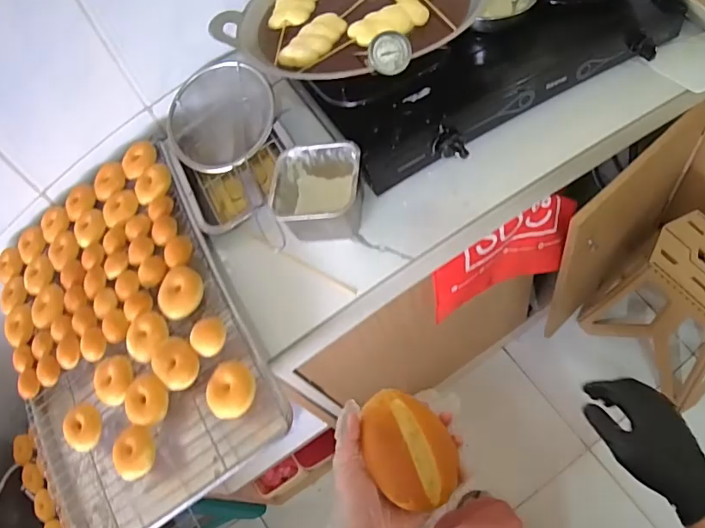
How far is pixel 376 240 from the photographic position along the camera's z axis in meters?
0.732

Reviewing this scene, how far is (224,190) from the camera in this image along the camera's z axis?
2.748ft

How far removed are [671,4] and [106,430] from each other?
115.5 centimetres

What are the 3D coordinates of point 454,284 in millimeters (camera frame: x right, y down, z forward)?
(159, 31, 816)

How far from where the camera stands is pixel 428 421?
0.479 meters

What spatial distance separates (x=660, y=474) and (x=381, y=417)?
254 millimetres

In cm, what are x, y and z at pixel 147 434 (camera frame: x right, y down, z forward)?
(-27.4, 20.6, 62.3)

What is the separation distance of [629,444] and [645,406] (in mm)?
36

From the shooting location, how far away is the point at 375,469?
45.1cm

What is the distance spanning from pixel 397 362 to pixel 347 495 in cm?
52.1

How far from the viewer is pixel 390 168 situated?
0.724m

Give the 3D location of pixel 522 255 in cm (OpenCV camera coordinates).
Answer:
(28.9, -1.6, 87.5)

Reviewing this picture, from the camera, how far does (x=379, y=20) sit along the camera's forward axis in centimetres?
67.1

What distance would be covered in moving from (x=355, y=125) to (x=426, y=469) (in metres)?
0.491

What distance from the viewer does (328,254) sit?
0.743 meters

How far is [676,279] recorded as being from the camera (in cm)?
93.5

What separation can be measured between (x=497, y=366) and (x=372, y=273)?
662 millimetres

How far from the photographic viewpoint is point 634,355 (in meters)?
1.266
